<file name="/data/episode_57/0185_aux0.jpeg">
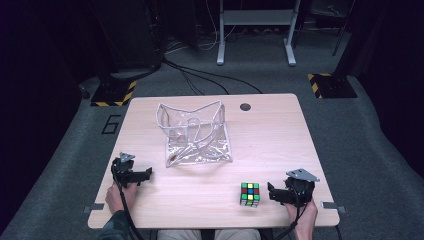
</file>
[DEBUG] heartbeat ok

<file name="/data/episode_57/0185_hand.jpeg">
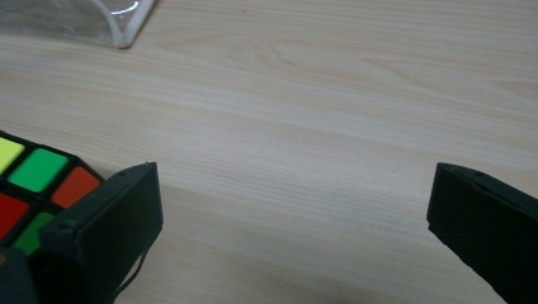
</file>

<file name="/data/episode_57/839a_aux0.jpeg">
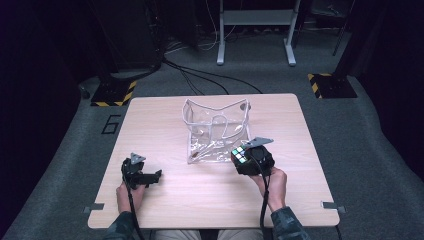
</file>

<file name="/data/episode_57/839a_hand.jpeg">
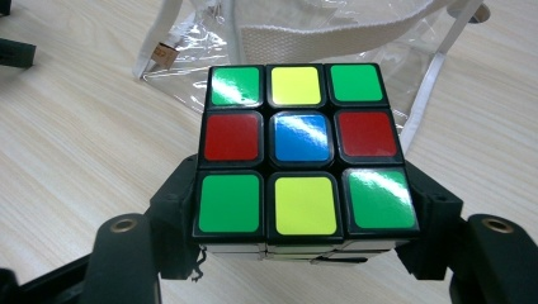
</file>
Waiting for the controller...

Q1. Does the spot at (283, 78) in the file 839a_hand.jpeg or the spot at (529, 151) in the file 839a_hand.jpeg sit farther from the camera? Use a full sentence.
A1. Comparing the spot at (529, 151) in the file 839a_hand.jpeg and the spot at (283, 78) in the file 839a_hand.jpeg, the more distant object is the spot at (529, 151) in the file 839a_hand.jpeg.

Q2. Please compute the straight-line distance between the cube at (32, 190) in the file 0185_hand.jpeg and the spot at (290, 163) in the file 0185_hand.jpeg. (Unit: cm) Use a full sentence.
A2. The cube at (32, 190) in the file 0185_hand.jpeg and the spot at (290, 163) in the file 0185_hand.jpeg sit about 11.2 cm from each other.

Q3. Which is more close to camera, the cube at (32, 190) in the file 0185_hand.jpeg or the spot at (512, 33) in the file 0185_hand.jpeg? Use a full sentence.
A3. When the cube at (32, 190) in the file 0185_hand.jpeg and the spot at (512, 33) in the file 0185_hand.jpeg are compared by distance to the camera, the closer is the cube at (32, 190) in the file 0185_hand.jpeg.

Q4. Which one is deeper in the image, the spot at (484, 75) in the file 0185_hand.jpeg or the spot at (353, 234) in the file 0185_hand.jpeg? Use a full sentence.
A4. Of the spot at (353, 234) in the file 0185_hand.jpeg and the spot at (484, 75) in the file 0185_hand.jpeg, the camera is farther from the spot at (484, 75) in the file 0185_hand.jpeg.

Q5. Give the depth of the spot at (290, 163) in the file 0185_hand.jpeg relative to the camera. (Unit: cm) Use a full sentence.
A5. The spot at (290, 163) in the file 0185_hand.jpeg is at a depth of 15.6 cm.

